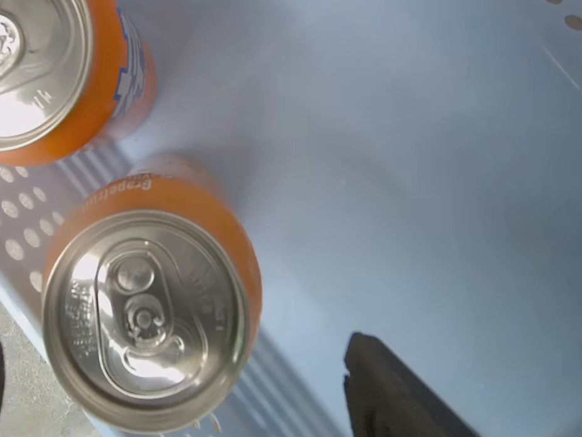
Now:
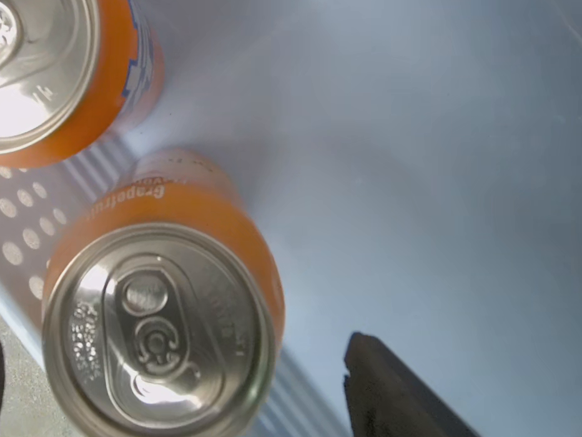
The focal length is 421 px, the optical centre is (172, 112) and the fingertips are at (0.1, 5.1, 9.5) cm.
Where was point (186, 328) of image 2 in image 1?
[171, 305]
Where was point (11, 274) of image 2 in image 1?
[13, 269]
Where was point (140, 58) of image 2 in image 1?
[131, 66]
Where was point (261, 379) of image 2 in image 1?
[239, 351]
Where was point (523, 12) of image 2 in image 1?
[491, 25]
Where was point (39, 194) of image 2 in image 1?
[39, 197]
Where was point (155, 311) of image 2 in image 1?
[143, 290]
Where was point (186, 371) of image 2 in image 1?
[171, 345]
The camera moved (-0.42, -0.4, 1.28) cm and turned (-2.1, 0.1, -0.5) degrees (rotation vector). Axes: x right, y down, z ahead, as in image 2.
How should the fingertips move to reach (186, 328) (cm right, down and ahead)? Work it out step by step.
In image 1: (171, 305)
Lens distortion: small
Without the rotation = (171, 305) rotated by (2.1, -0.1, 0.5) degrees = (169, 287)
Disparity in y = 287 − 328 = -41 px
Pixels from centre = 287 − 112 = 175 px
Depth = (focal length × move down − pixels from centre × move ahead) / disparity = (421 × (-0.4) − 175 × 1.28) / (-41) = (-168.4 − 224) / (-41) = -392.4 / (-41) = 9.6 cm
Right of the camera ≈ 0.3 cm
Down from the camera ≈ 4.5 cm
From the fingertips = (right, down, depth) − fingertips = (0.3, 4.5, 9.6) − (0.1, 5.1, 9.5) = (0.2, -0.6, 0.1) cm
Between the fingers? yes
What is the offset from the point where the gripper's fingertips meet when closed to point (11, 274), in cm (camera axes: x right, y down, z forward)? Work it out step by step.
In image 1: (13, 269)
Lens distortion: small
Without the rotation = (13, 269) rotated by (2.1, -0.1, 0.5) degrees = (13, 250)
Disparity in y = 250 − 274 = -24 px
Pixels from centre = 250 − 112 = 138 px
Depth = (focal length × move down − pixels from centre × move ahead) / disparity = (421 × (-0.4) − 138 × 1.28) / (-24) = (-168.4 − 176.64) / (-24) = -345.04 / (-24) = 14.4 cm
Right of the camera ≈ -5.5 cm
Down from the camera ≈ 5.1 cm
From the fingertips = (right, down, depth) − fingertips = (-5.5, 5.1, 14.4) − (0.1, 5.1, 9.5) = (-5.6, 0.0, 4.9) cm
Between the fingers? no
